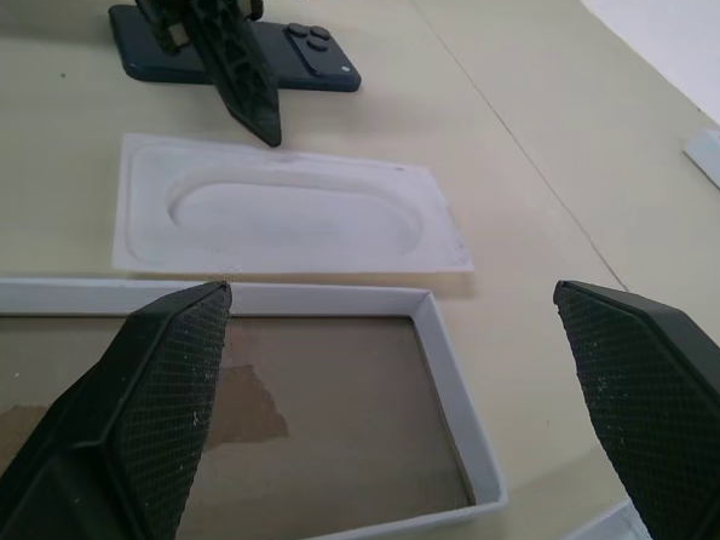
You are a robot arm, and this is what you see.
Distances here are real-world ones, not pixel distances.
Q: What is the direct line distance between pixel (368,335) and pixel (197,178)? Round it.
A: 12 cm
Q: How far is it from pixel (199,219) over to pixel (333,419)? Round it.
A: 12 cm
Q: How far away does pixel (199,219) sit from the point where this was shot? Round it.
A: 23 cm
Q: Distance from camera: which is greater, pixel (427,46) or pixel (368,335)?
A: Pixel (427,46)
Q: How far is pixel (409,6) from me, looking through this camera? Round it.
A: 49 cm
